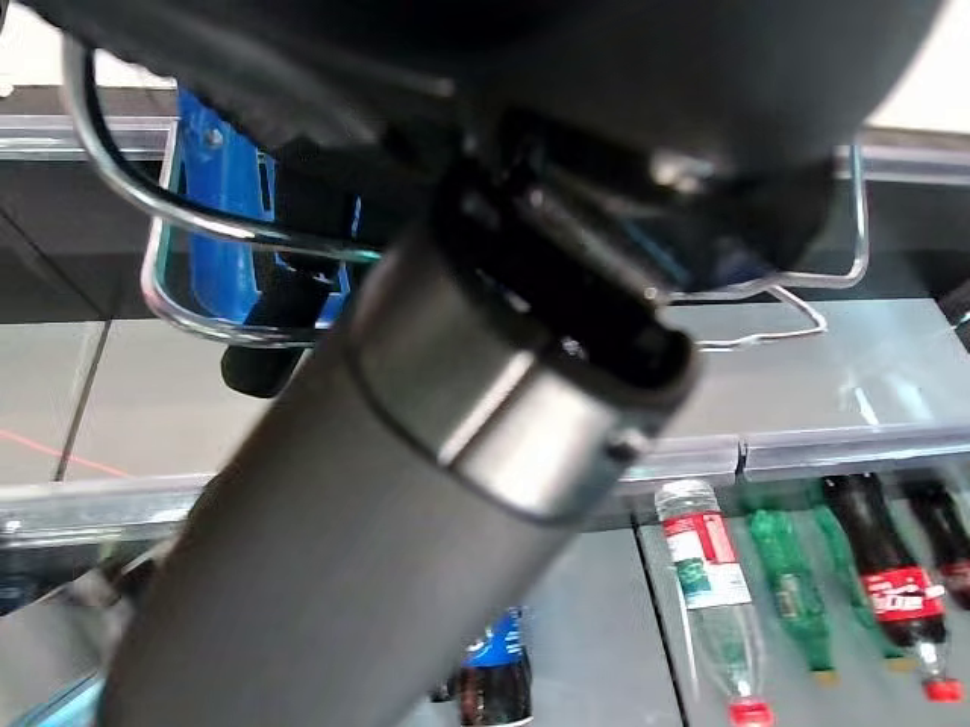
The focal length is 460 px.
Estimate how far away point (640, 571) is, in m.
0.671
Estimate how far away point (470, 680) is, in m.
0.377
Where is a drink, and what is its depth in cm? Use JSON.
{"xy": [799, 606], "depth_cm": 61.7}
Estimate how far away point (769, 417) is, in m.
0.804
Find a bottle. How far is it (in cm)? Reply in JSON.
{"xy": [904, 599], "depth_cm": 45.1}
